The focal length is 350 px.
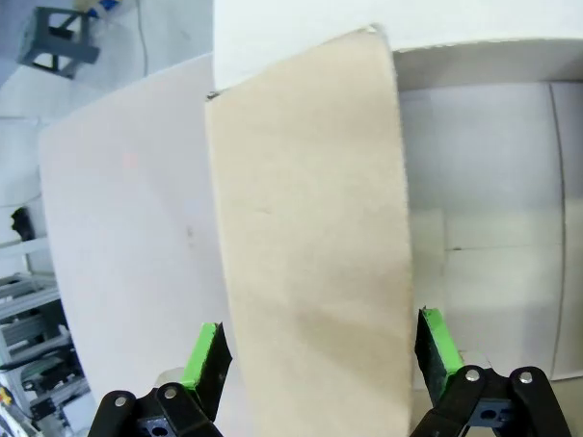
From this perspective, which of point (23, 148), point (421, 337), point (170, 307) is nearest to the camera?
point (421, 337)

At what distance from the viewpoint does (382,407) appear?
13.8 centimetres

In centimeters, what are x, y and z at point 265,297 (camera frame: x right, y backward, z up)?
(-1.4, -18.5, -4.3)

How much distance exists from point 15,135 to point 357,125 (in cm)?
282.4

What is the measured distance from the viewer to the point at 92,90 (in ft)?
5.088

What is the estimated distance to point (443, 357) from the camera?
100 mm

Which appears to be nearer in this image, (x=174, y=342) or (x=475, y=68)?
(x=475, y=68)

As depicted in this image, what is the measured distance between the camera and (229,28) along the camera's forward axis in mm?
197

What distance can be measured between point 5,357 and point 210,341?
176.3 cm

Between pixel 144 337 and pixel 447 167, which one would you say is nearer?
pixel 447 167

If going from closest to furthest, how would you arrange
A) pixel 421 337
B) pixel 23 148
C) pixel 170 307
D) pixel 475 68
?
pixel 421 337 → pixel 475 68 → pixel 170 307 → pixel 23 148

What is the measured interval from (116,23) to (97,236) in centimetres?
158.3

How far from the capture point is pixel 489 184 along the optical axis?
0.754 ft

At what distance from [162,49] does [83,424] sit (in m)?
2.026

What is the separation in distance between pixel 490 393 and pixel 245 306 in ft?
0.479

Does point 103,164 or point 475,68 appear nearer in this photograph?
point 475,68

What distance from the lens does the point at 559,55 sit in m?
0.142

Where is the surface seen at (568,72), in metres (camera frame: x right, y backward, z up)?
(0.193, -0.174, 0.102)

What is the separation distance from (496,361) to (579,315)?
0.268ft

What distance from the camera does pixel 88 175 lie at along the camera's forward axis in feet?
1.309

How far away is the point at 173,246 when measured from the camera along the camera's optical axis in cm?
35.3

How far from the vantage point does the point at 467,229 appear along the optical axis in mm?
241

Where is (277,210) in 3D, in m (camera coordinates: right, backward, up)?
(-0.007, -0.166, 0.004)
